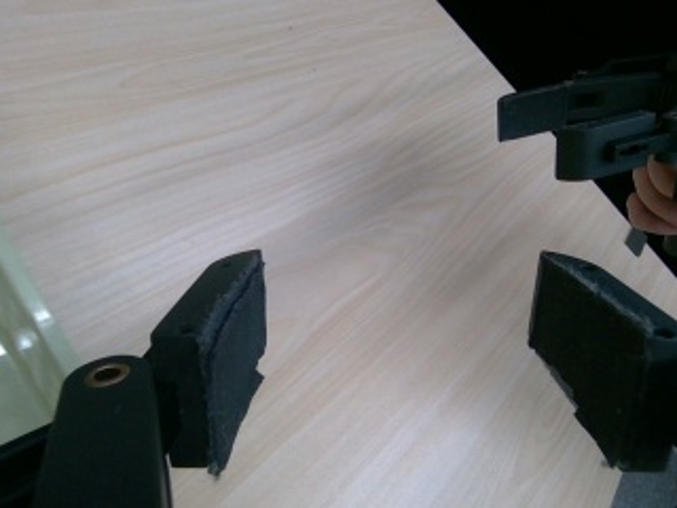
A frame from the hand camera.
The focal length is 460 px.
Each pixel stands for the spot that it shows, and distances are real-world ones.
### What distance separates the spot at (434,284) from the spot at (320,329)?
~10.1 centimeters

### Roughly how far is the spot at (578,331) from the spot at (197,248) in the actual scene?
~22.4 centimeters

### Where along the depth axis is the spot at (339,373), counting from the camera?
~26.9 centimeters

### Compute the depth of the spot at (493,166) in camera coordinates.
~43.5 centimeters

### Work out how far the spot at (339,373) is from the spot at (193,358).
~20.8 centimeters

